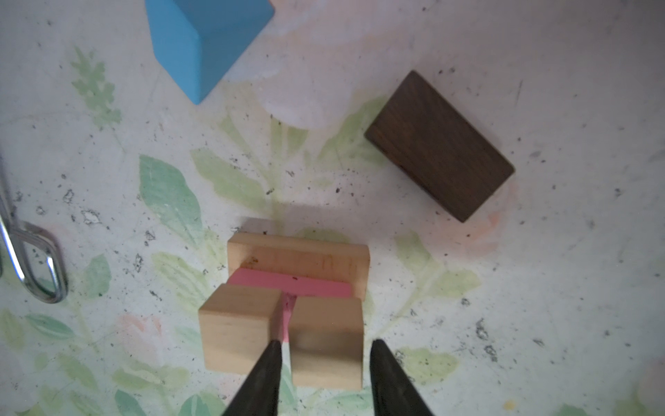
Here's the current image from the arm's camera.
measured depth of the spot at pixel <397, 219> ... 12.4 cm
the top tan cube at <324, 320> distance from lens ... 9.3 cm
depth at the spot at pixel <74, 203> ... 14.0 cm
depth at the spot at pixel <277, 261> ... 12.2 cm
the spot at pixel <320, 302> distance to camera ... 10.3 cm
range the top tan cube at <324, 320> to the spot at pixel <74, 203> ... 16.4 cm
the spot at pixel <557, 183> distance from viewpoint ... 11.2 cm
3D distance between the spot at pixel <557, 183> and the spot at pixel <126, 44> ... 21.6 cm
